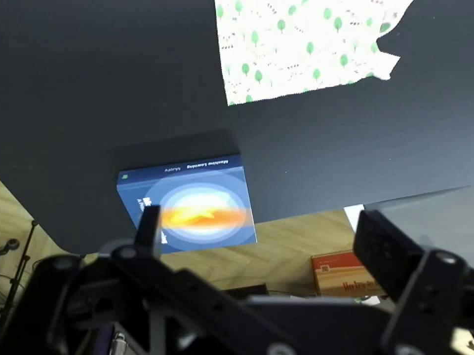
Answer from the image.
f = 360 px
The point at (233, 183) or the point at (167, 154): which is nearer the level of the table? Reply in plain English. It's the point at (167, 154).
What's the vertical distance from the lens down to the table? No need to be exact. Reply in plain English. It's 535 mm up.
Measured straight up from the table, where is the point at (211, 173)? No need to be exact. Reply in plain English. Its height is 40 mm.
